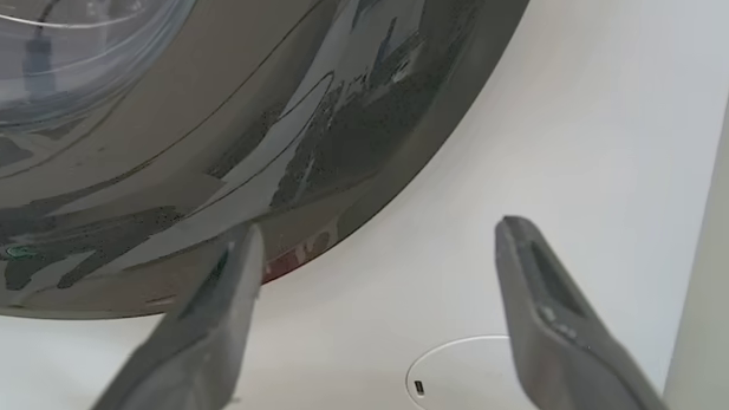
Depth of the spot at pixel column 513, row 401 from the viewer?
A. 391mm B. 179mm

A

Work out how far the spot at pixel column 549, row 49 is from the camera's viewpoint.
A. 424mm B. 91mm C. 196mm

C

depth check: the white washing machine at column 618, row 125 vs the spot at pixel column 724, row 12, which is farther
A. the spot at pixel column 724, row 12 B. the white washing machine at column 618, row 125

B

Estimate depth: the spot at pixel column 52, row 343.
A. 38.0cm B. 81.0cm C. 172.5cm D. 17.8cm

A

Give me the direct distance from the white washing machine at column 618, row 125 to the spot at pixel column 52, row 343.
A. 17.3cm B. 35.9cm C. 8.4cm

B

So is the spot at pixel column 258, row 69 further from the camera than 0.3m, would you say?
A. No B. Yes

A

